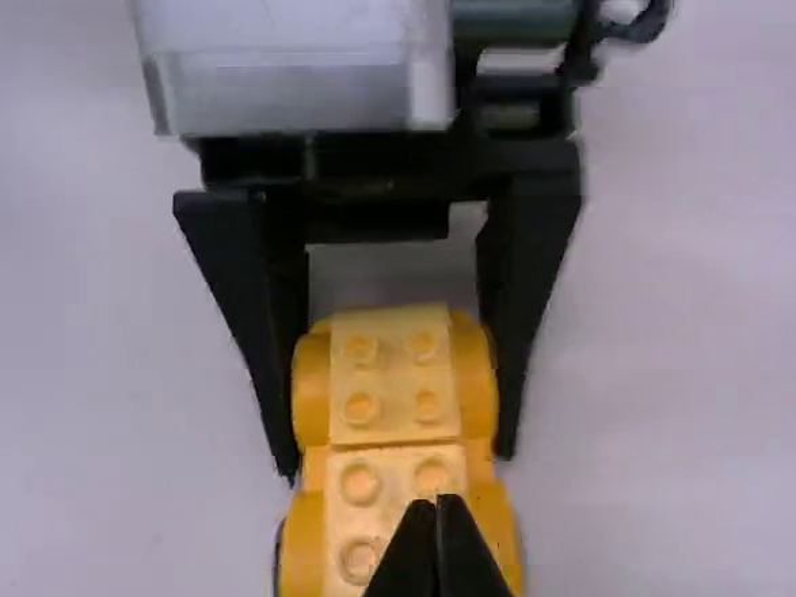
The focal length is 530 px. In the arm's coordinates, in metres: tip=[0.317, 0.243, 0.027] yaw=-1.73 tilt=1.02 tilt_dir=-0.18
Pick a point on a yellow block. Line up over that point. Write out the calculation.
Yellow block: pixel (393, 383)
Spot straight below the gripper: (431, 579)
Gap right in the image ≈ -0.011 m
Gap up in the image ≈ 0.042 m
Image right, in the arm's axes = (cos(yaw), sin(yaw)) = (cos(-1.73), sin(-1.73)) = (-0.159, -0.987)
Image up, in the arm's axes = (-sin(yaw), cos(yaw)) = (0.987, -0.159)
Move = gap right × image right + gap up × image up = -0.011 × (-0.159, -0.987) + 0.042 × (0.987, -0.159) = (0.043, 0.004) m
Target = tip + move = (0.317, 0.243) + (0.043, 0.004) = (0.360, 0.247) m
Distance to move = √(0.043² + 0.004²) = 0.043 m
Already lined up (within 0.02 m)? 0.043 ≥ 0.02, so no
